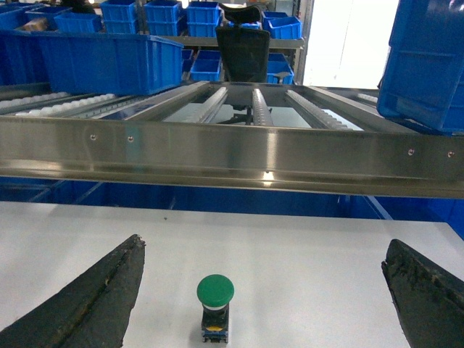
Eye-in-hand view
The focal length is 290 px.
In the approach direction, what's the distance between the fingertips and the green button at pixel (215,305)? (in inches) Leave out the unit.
4.1
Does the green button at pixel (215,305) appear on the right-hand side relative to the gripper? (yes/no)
no
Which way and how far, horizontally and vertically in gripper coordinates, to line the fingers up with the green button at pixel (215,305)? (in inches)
left 1.2; down 6.9
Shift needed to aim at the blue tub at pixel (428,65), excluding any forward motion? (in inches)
right 10.1; up 0.2
